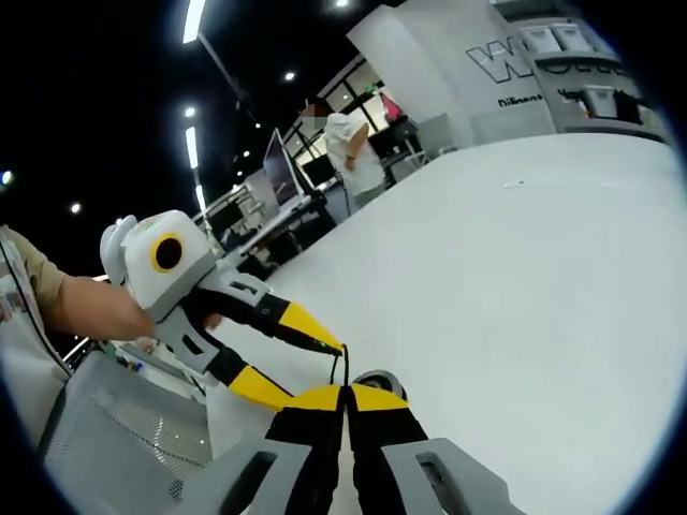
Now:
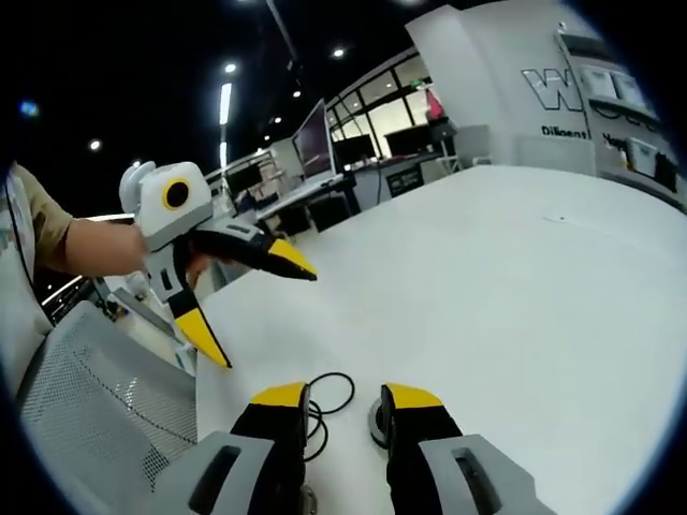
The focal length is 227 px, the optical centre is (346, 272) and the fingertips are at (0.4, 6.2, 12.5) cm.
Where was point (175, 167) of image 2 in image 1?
[160, 220]
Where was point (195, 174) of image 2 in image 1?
[185, 224]
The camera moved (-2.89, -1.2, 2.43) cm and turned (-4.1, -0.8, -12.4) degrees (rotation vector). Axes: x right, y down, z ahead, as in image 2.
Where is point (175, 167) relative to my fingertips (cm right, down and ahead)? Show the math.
Match in image 1: (160, 220)
Lens distortion: too large to triangulate
Depth by eye ≈ 13.9 cm
Right of the camera ≈ -14.7 cm
Down from the camera ≈ -9.0 cm
From the fingertips = (right, down, depth) - fingertips = (-14.7, -9.0, 13.9) - (0.4, 6.2, 12.5) = (-15.1, -15.2, 1.4) cm
Would closing now pinch that exact spot? no
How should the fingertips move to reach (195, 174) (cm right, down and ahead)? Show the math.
Match in image 1: (185, 224)
Lens distortion: too large to triangulate
Depth by eye ≈ 15.7 cm
Right of the camera ≈ -13.5 cm
Down from the camera ≈ -8.8 cm
From the fingertips = (right, down, depth) - fingertips = (-13.5, -8.8, 15.7) - (0.4, 6.2, 12.5) = (-13.9, -15.0, 3.2) cm
Would closing now pinch that exact spot? no
